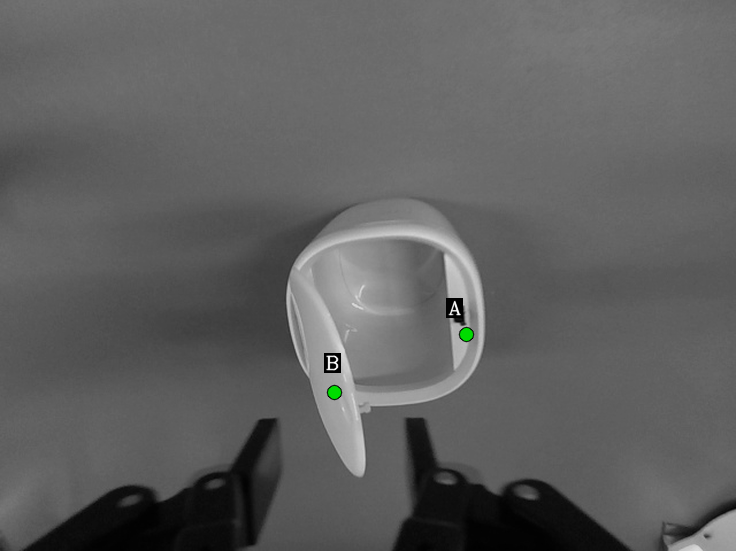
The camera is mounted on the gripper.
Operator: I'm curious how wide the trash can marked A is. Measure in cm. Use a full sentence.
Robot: Measured across, the trash can marked A comes to 13 centimeters.
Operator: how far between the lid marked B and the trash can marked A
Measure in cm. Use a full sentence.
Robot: The actual distance between the lid marked B and the trash can marked A is close to 10 centimeters.
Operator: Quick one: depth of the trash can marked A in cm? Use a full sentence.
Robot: The depth of the trash can marked A is 30 centimeters.
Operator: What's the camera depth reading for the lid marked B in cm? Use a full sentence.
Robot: Measured from the camera, the lid marked B is 28 centimeters away.
